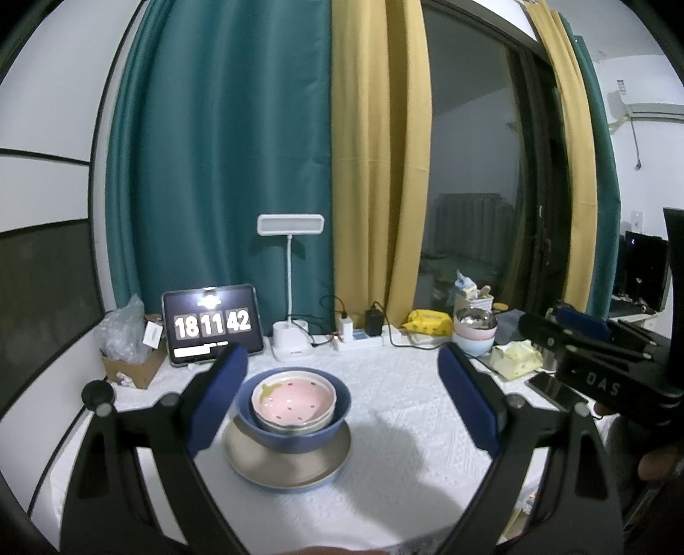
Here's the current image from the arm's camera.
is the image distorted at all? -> yes, wide-angle fisheye distortion
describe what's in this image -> A gripper's two blue-padded jaws frame a stack of bowls on a plate on a white-covered table, with a tablet clock, a lamp and teal and yellow curtains behind.
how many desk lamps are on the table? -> one
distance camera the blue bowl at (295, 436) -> 27.0 centimetres
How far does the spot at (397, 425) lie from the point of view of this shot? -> 40.5 centimetres
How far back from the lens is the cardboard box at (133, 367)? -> 39.4 centimetres
